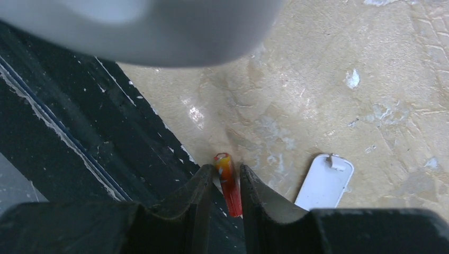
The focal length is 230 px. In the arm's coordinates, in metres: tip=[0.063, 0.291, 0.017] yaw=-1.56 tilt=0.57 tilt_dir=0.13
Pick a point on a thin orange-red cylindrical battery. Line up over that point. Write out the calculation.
Thin orange-red cylindrical battery: pixel (223, 160)
Spot straight below the gripper: (225, 170)
Gap right in the picture ~ -0.002 m
Gap up in the picture ~ 0.007 m
Picture right, in the arm's axes = (cos(yaw), sin(yaw)) = (cos(-1.56), sin(-1.56)) = (0.011, -1.000)
Picture up, in the arm's axes = (-sin(yaw), cos(yaw)) = (1.000, 0.011)
Move = gap right * picture right + gap up * picture up = -0.002 * (0.011, -1.000) + 0.007 * (1.000, 0.011) = (0.007, 0.002) m
Target = tip + move = (0.063, 0.291) + (0.007, 0.002) = (0.070, 0.293) m
Length of the move = sqrt(0.007**2 + 0.002**2) = 0.007 m
Already lined up (within 0.02 m)? 0.007 < 0.02, so yes
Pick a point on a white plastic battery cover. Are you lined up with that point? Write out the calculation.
White plastic battery cover: pixel (324, 185)
Spot straight below the gripper: (225, 170)
Gap right in the picture ~ 0.064 m
Gap up in the picture ~ -0.010 m
Picture right, in the arm's axes = (cos(yaw), sin(yaw)) = (cos(-1.56), sin(-1.56)) = (0.011, -1.000)
Picture up, in the arm's axes = (-sin(yaw), cos(yaw)) = (1.000, 0.011)
Move = gap right * picture right + gap up * picture up = 0.064 * (0.011, -1.000) + (-0.010) * (1.000, 0.011) = (-0.009, -0.064) m
Target = tip + move = (0.063, 0.291) + (-0.009, -0.064) = (0.054, 0.227) m
Length of the move = sqrt((-0.009)**2 + (-0.064)**2) = 0.065 m
Lined up (within 0.02 m)? 0.065 >= 0.02, so no
